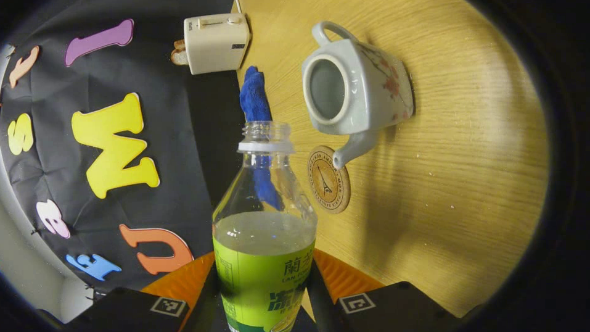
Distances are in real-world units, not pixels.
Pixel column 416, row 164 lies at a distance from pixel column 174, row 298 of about 21cm.
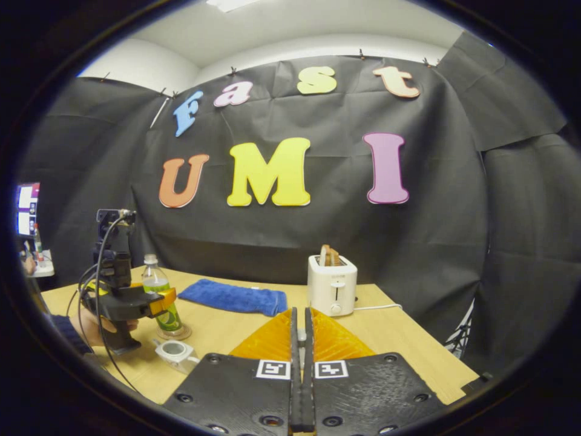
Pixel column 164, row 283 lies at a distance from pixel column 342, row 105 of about 85cm.
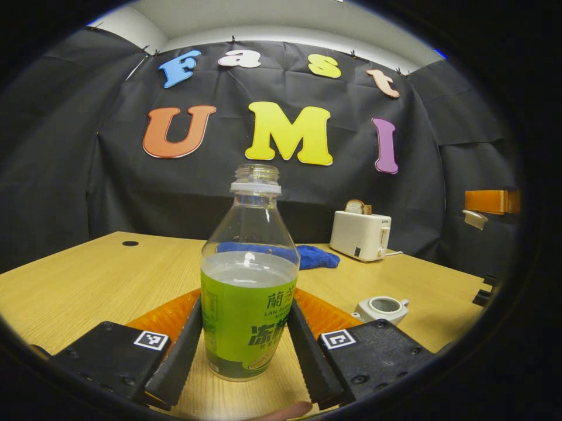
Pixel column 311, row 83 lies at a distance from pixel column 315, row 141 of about 37cm.
